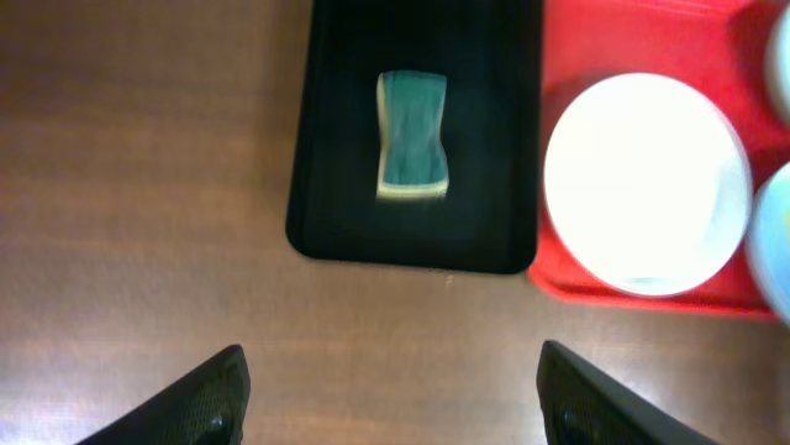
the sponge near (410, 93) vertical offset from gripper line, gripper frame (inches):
up by 1
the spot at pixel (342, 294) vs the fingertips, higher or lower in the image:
higher
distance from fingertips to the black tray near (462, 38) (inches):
13
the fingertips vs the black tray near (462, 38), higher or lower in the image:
lower
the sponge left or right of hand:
right
